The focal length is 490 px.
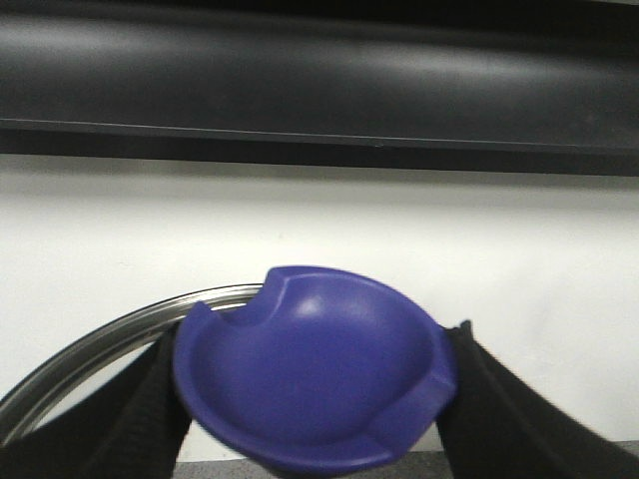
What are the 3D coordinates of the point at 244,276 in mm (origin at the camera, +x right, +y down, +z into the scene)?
(-65, 49, 423)

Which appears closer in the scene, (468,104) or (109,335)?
(109,335)

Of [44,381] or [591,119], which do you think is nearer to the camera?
[44,381]

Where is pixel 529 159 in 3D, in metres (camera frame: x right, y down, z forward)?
(0.149, -0.043, 0.352)

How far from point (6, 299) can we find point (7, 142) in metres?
0.16

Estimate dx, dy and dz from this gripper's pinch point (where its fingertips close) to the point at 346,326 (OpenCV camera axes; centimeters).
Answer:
(0.7, -0.7, 0.5)

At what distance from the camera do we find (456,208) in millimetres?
429

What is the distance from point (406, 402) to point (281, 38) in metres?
0.29

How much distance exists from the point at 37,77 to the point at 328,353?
0.936ft

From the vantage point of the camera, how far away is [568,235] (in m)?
0.45

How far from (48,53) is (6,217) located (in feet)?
0.48

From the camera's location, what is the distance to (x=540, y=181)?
0.43 meters

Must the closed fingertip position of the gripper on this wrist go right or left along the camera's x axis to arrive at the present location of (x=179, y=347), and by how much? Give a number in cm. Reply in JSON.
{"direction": "left", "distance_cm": 2.7}

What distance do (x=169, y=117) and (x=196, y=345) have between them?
242 mm

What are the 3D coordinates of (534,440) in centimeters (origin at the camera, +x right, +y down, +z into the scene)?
(3.2, 3.3, 7.4)

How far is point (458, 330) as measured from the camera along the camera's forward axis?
0.371 feet

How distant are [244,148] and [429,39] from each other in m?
0.15

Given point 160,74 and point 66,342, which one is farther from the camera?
point 66,342

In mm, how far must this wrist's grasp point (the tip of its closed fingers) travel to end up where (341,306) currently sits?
15

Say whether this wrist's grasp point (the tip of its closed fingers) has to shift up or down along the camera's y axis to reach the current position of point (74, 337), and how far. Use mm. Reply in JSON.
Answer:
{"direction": "down", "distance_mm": 67}

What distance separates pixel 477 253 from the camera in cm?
44.3

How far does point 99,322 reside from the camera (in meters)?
0.42

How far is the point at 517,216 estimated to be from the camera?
0.44 metres

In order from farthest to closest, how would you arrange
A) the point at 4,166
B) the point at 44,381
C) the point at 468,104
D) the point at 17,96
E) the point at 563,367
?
the point at 563,367
the point at 4,166
the point at 468,104
the point at 17,96
the point at 44,381

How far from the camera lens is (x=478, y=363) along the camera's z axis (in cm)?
9.6

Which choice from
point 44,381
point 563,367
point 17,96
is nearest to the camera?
point 44,381

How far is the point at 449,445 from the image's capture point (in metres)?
0.11
